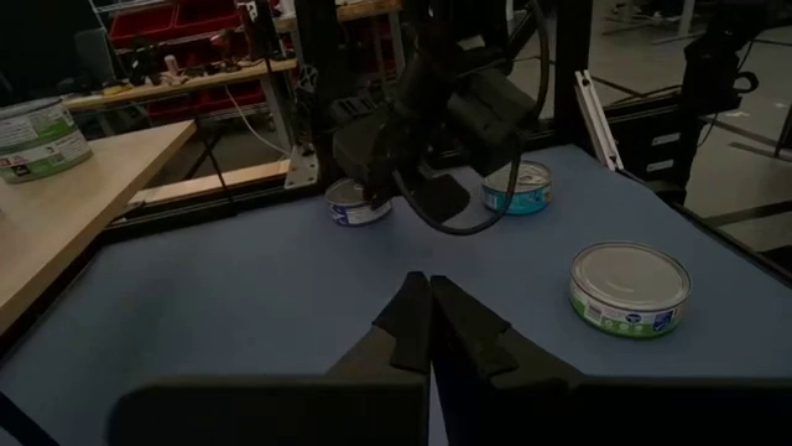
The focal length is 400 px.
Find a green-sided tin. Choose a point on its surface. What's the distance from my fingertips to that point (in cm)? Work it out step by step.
Where the fingertips would meet: at (435, 296), depth ≈ 11.0 cm
Green-sided tin: at (45, 148), depth ≈ 40.8 cm
Forward = object depth - fingertip depth = 40.8 - 11.0 = 29.8 cm
Right of the fingertips ≈ -37.4 cm
Down from the fingertips ≈ -10.0 cm
Total distance = sqrt(forward^2 + right^2 + down^2) = sqrt(29.8^2 + (-37.4)^2 + (-10.0)^2) = 48.9 cm
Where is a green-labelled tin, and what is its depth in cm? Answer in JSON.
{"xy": [631, 280], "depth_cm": 31.3}
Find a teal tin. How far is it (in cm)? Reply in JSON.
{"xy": [535, 177], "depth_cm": 47.9}
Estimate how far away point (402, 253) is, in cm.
44.9
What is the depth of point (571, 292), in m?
0.33
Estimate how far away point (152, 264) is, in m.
0.52
